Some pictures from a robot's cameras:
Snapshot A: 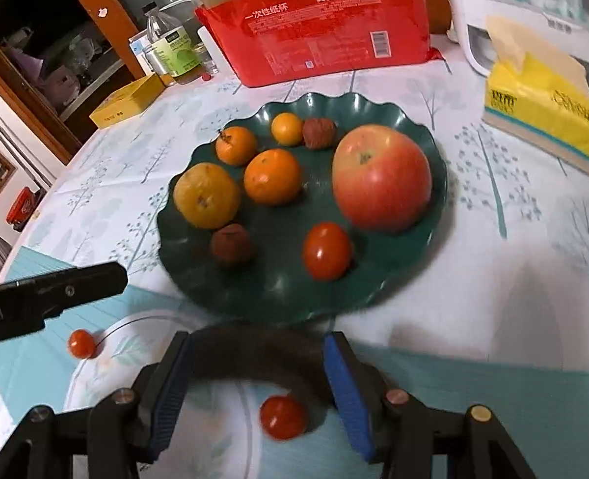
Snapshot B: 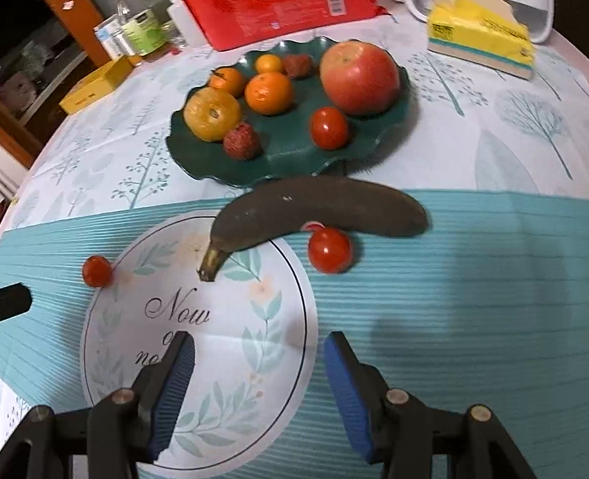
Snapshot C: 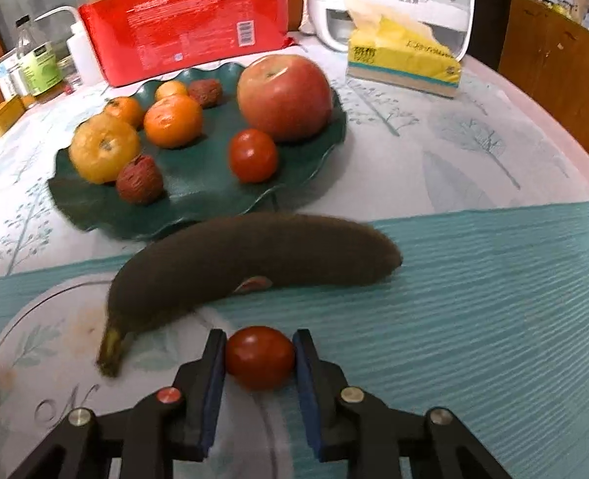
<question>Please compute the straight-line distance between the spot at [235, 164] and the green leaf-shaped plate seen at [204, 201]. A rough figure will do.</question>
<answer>3 centimeters</answer>
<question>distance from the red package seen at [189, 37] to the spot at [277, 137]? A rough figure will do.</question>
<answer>27 centimeters</answer>
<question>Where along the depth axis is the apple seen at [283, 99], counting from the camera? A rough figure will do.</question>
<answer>18 centimeters</answer>
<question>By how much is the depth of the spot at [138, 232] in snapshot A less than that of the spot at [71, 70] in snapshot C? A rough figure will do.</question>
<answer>8 centimeters</answer>
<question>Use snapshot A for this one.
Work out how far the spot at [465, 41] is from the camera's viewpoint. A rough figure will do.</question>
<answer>26 centimeters</answer>
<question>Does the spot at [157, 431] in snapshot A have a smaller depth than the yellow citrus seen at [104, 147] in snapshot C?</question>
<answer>yep</answer>
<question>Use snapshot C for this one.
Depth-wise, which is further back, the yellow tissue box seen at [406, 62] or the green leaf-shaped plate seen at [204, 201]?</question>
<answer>the yellow tissue box</answer>
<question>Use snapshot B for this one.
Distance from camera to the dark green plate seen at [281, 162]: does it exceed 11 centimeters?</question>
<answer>yep</answer>
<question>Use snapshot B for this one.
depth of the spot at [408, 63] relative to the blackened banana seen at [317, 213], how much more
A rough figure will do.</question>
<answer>10 centimeters</answer>
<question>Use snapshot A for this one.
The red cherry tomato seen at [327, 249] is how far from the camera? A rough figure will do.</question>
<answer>18 centimeters</answer>
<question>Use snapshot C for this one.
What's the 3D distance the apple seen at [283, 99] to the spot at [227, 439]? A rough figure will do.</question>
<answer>19 centimeters</answer>
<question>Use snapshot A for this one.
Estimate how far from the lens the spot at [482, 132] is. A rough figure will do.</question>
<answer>23 centimeters</answer>
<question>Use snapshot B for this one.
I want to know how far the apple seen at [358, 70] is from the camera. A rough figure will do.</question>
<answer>20 centimeters</answer>
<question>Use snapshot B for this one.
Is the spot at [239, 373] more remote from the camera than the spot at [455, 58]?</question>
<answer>nope</answer>
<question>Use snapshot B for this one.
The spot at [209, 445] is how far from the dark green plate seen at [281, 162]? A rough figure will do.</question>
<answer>21 centimeters</answer>
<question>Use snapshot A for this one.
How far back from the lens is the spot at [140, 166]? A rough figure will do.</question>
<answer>38 centimeters</answer>
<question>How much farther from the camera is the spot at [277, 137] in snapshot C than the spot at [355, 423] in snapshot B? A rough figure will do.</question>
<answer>12 centimeters</answer>
